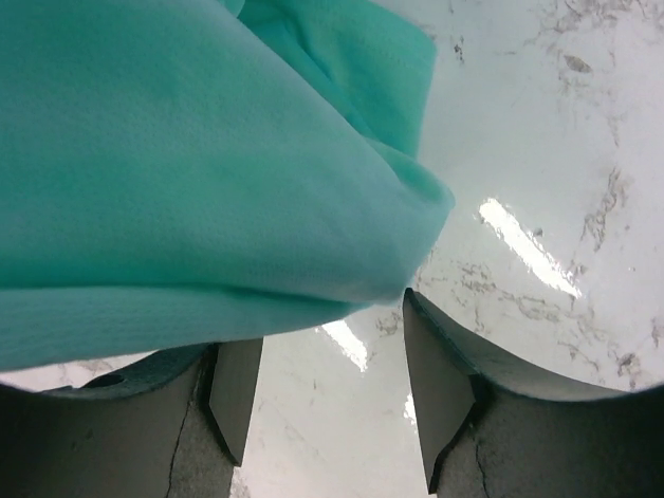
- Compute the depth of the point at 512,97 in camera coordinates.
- 20.0 centimetres
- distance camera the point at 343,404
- 23.5 centimetres
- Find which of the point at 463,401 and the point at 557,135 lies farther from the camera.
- The point at 557,135
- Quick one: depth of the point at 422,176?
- 20.1 centimetres
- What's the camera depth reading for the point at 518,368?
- 8.3 centimetres
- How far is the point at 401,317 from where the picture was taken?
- 22.3 centimetres
